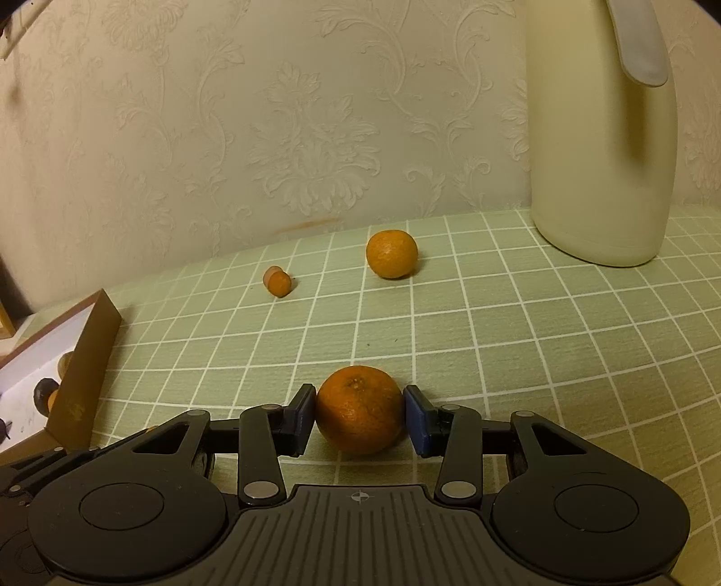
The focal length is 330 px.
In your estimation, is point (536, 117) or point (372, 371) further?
point (536, 117)

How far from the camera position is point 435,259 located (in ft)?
0.880

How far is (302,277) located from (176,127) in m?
0.232

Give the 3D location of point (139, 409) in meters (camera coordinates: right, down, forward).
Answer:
(-0.171, 0.076, 0.211)

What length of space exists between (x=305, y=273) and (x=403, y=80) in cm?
20.5

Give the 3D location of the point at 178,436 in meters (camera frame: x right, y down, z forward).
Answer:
(-0.051, 0.035, 0.079)

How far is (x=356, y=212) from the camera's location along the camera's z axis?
1.157 ft

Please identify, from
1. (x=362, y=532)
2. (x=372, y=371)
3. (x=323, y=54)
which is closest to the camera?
(x=362, y=532)

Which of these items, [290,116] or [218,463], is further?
[290,116]

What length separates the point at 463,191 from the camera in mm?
326

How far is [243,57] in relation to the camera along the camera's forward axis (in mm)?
246

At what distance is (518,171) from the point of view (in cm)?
30.2

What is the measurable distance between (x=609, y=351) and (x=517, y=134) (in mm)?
232

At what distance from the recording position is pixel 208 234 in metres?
0.382

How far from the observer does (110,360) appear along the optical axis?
271 mm

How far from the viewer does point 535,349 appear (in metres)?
0.178

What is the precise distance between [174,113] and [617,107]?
403 millimetres

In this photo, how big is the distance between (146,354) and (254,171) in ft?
0.712

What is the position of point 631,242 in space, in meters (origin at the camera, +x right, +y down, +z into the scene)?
(0.201, -0.051, 0.188)

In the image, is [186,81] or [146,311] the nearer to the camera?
[186,81]

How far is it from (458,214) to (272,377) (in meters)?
0.233

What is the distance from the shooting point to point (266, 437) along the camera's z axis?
0.079 meters

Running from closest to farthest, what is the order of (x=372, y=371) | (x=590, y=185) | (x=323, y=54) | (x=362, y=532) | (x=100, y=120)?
(x=362, y=532) → (x=372, y=371) → (x=590, y=185) → (x=323, y=54) → (x=100, y=120)
